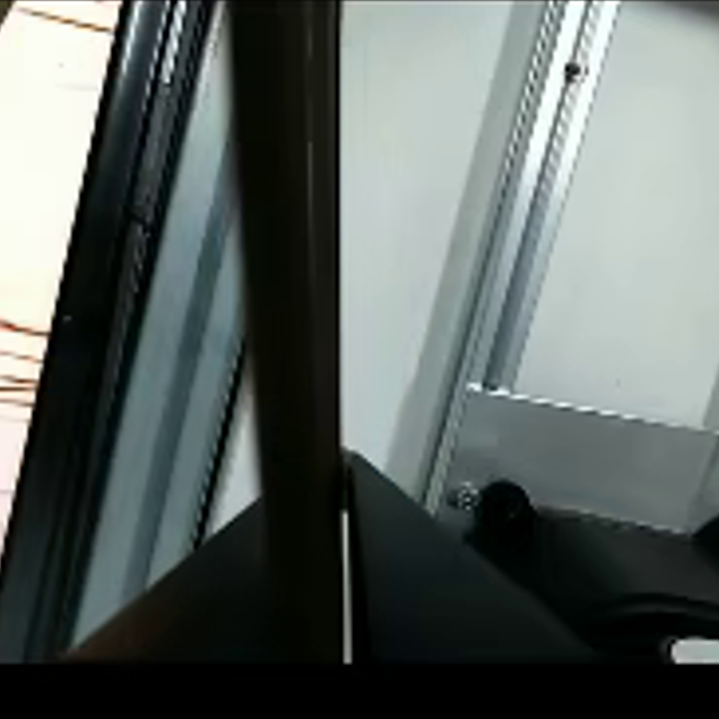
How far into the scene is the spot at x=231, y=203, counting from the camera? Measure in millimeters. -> 332 mm
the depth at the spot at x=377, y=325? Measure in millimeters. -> 351 mm
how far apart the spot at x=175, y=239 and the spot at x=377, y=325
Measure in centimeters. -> 8.0 cm
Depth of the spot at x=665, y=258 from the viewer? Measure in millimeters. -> 378 mm
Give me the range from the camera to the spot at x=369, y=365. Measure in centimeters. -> 35.4 cm
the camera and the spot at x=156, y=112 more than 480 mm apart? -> No
